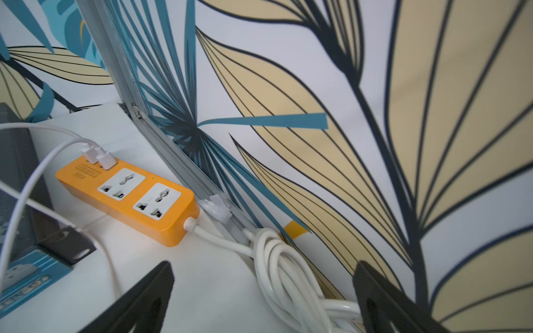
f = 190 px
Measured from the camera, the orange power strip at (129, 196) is 19.8 centimetres away.
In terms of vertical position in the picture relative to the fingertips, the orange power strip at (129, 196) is further up.
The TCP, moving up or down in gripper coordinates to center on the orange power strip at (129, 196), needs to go 2.9 centimetres down.
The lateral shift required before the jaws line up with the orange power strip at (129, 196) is 14.2 centimetres to the left.
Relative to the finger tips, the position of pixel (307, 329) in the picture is lower.
